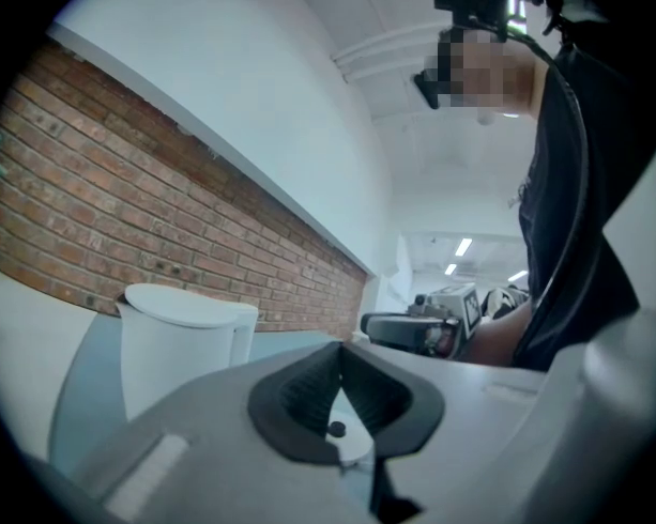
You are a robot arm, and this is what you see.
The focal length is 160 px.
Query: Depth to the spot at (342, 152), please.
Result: ~104 centimetres
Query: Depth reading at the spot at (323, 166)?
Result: ~88 centimetres
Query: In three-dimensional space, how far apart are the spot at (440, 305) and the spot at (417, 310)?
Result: ~4 centimetres
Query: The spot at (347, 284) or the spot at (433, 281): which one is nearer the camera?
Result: The spot at (347, 284)
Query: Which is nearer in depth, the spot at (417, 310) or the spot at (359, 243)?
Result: The spot at (417, 310)
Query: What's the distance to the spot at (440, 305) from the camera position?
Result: ~20 centimetres
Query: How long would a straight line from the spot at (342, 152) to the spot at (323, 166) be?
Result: ~31 centimetres
